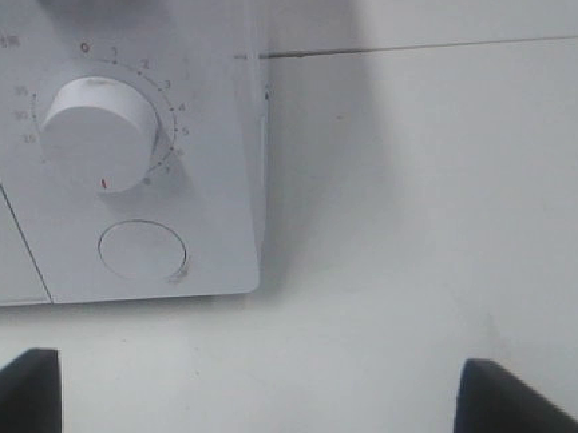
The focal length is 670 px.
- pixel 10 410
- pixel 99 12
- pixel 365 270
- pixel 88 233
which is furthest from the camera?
pixel 365 270

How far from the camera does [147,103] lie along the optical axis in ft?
0.728

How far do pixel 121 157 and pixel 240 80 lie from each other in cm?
5.0

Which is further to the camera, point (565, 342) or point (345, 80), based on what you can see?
point (345, 80)

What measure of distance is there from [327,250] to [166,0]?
6.27 inches

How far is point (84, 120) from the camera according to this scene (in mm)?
210

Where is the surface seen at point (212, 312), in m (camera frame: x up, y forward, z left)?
(-0.043, 0.301, 0.035)

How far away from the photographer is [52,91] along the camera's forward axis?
8.64 inches

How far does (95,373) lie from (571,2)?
457mm

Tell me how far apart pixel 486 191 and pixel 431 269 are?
0.068 m

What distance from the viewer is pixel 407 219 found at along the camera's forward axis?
0.342 meters

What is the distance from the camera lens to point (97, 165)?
221 mm

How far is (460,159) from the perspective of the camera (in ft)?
1.249

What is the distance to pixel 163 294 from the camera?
284mm

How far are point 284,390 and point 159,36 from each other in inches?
5.63

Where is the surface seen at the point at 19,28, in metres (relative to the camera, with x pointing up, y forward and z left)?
(0.058, 0.205, 0.083)

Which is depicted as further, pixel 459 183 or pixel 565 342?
pixel 459 183

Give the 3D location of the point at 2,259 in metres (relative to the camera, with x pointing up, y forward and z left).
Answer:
(-0.018, 0.270, 0.117)

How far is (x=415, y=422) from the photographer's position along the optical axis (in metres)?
0.251

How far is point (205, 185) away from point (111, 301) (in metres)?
0.095

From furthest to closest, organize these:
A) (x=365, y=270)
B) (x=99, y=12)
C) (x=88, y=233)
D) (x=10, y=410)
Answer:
(x=365, y=270) → (x=88, y=233) → (x=99, y=12) → (x=10, y=410)

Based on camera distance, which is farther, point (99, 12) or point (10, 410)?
point (99, 12)

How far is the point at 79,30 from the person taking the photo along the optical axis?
0.206m
